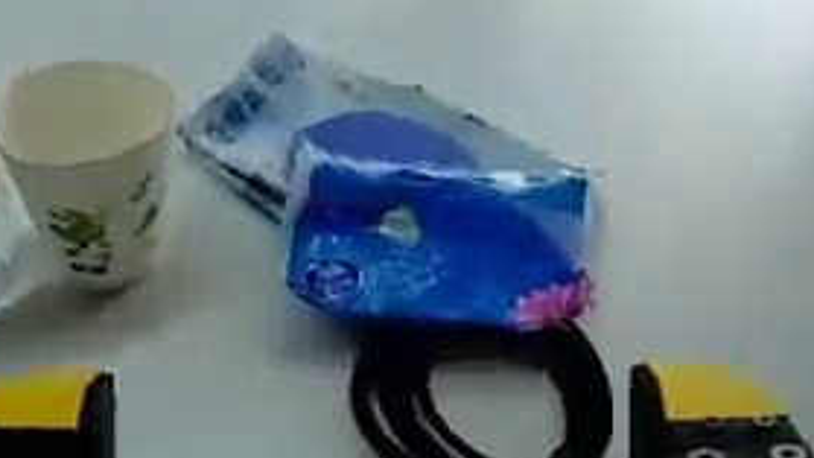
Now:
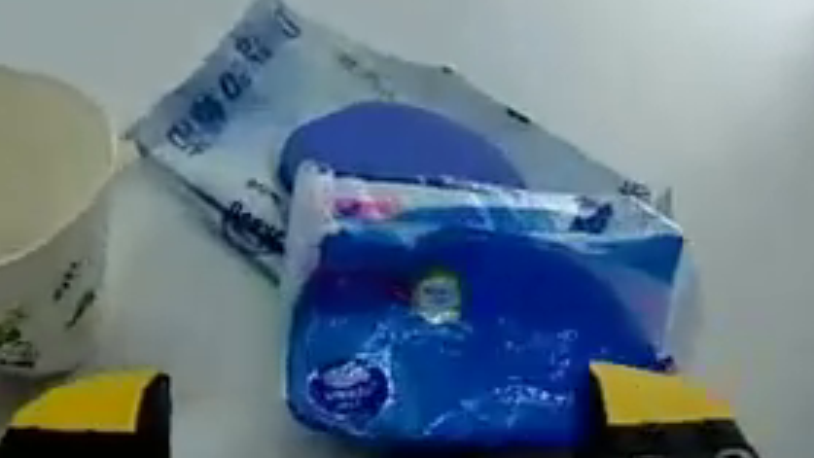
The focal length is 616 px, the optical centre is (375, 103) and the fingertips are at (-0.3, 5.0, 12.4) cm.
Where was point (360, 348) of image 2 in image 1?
[342, 255]
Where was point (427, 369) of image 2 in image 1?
[393, 270]
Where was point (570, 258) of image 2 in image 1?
[501, 198]
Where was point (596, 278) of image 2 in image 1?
[522, 213]
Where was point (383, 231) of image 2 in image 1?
[358, 172]
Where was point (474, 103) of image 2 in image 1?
[439, 111]
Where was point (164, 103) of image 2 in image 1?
[203, 109]
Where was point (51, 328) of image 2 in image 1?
[125, 232]
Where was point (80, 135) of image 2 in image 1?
[149, 97]
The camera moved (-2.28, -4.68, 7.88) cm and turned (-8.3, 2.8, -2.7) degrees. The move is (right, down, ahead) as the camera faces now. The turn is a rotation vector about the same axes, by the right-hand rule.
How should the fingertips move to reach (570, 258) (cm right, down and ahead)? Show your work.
In image 1: (501, 198)
Lens distortion: small
Without the rotation = (501, 198) rotated by (8.3, -2.8, 2.7) degrees = (466, 113)
Disparity in y = 113 − 258 = -145 px
Pixels from centre = 113 − 103 = 10 px
Depth = (focal length × move down − pixels from centre × move ahead) ÷ disparity = (616 × (-4.68) − 10 × 7.88) ÷ (-145) = (-2882.88 − 78.8) ÷ (-145) = -2961.68 ÷ (-145) = 20.4 cm
Right of the camera ≈ 6.9 cm
Down from the camera ≈ 5.4 cm
Offset = (right, down, depth) − fingertips = (6.9, 5.4, 20.4) − (-0.3, 5.0, 12.4) = (7.2, 0.4, 8.0) cm
Between the fingers? no
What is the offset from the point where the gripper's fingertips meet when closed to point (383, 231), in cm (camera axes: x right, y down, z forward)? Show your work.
In image 1: (358, 172)
Lens distortion: small
Without the rotation = (358, 172) rotated by (8.3, -2.8, 2.7) degrees = (327, 81)
Disparity in y = 81 − 231 = -150 px
Pixels from centre = 81 − 103 = -22 px
Depth = (focal length × move down − pixels from centre × move ahead) ÷ disparity = (616 × (-4.68) − (-22) × 7.88) ÷ (-150) = (-2882.88 − (-173.36)) ÷ (-150) = -2709.52 ÷ (-150) = 18.1 cm
Right of the camera = (x − centre x) × depth ÷ focal length = (383 − 375) × 18.1 ÷ 616 = 0.2 cm
Down from the camera = (y − centre y) × depth ÷ focal length = (231 − 103) × 18.1 ÷ 616 = 3.8 cm
Offset = (right, down, depth) − fingertips = (0.2, 3.8, 18.1) − (-0.3, 5.0, 12.4) = (0.5, -1.2, 5.7) cm
Between the fingers? no
